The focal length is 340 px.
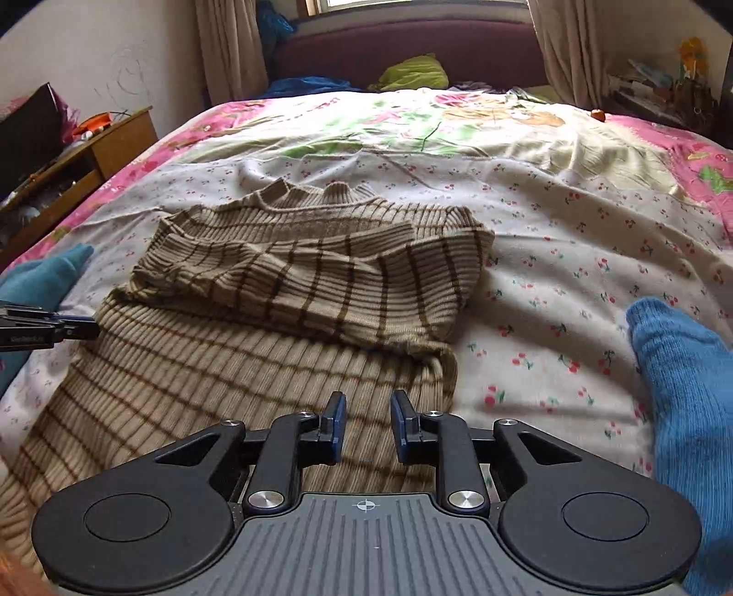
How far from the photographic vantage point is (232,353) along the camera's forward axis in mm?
242

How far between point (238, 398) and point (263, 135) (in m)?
0.657

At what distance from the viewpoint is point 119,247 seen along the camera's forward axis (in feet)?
1.313

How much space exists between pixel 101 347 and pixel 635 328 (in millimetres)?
476

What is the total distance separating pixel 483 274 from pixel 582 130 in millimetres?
550

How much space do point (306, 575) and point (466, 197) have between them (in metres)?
0.403

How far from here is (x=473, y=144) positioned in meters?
0.465

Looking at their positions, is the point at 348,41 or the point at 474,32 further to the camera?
the point at 348,41

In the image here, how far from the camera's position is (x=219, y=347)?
0.248 metres

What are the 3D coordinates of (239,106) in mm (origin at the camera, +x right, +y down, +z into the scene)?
(-501, -820, 1087)

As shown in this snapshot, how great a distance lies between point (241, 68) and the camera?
171.6 cm

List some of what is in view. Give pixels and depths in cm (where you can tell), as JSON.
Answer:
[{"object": "wooden bedside cabinet", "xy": [92, 151]}, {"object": "green pillow", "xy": [412, 74], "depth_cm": 146.6}, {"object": "pink floral cover", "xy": [697, 151]}]

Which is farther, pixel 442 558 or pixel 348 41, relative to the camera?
pixel 348 41

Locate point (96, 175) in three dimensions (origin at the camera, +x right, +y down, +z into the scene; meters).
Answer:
(-1.135, -0.589, 1.005)

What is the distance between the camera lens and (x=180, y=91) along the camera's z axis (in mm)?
1717

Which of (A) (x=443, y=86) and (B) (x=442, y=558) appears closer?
(B) (x=442, y=558)

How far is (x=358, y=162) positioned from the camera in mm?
452

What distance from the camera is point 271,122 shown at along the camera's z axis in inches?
32.15
